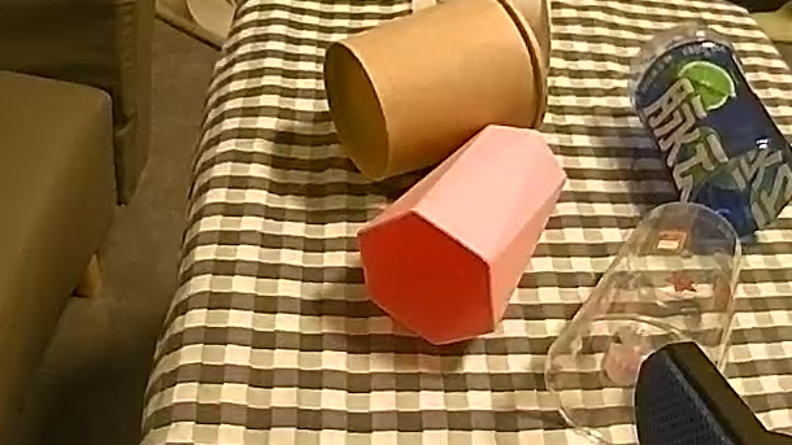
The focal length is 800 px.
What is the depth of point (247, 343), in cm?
32.7
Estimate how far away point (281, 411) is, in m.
0.304
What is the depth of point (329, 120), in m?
0.444
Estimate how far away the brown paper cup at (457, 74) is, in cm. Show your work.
Real size ≈ 10.9 cm
Edge pixels: (335, 121), (537, 44)
Apparent size = sqrt((537 - 335)^2 + (121 - 44)^2) = 216 px
Distance = focal length * real size / apparent size = 800 * 10.9 / 216 = 40.4 cm
